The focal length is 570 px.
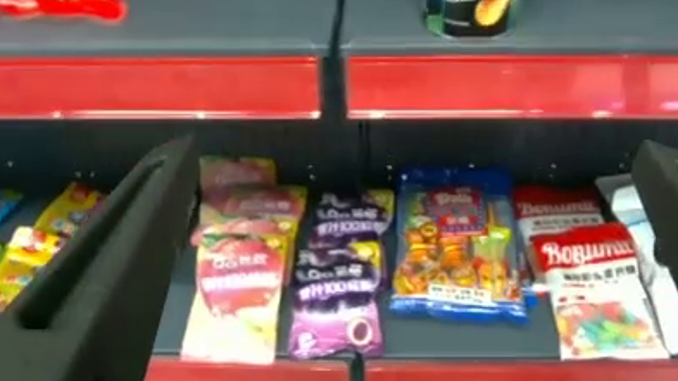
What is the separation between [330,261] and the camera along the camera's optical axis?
752mm

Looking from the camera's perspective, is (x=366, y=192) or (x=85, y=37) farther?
(x=366, y=192)

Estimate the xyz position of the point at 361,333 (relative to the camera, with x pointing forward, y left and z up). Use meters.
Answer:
(0.676, -0.029, -0.171)

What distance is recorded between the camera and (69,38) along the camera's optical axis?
40.1 cm

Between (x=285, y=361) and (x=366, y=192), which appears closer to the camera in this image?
(x=285, y=361)

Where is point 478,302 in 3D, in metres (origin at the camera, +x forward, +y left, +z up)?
(0.673, -0.169, -0.135)

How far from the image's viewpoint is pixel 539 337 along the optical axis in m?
0.67

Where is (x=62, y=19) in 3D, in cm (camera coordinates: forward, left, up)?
(42.5, 20.0, 12.4)

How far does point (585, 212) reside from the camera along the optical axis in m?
0.76

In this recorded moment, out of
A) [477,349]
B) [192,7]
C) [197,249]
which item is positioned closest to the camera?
[192,7]

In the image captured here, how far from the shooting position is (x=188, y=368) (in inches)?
27.34

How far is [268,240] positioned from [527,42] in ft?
1.56

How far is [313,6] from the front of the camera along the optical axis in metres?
0.42

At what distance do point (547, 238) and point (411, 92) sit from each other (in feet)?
1.45

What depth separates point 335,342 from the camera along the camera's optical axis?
67.3 cm

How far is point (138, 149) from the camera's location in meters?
0.88

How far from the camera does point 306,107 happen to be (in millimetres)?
382

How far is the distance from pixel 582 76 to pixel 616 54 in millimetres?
25

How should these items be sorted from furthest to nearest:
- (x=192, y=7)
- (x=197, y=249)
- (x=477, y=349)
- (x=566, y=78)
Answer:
(x=197, y=249), (x=477, y=349), (x=192, y=7), (x=566, y=78)

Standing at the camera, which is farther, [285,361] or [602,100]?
[285,361]

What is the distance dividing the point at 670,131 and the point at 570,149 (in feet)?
0.46

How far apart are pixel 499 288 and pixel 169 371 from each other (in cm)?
41.1

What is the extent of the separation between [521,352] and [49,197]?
716 millimetres
